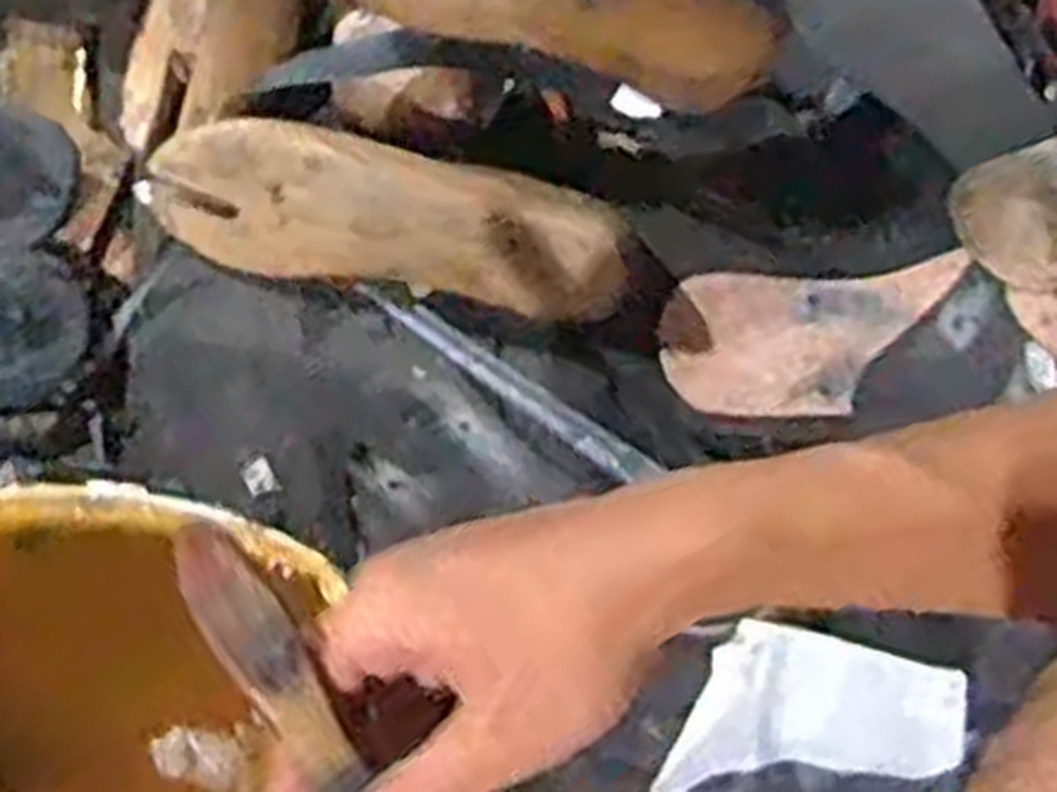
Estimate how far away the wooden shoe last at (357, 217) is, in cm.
65.2
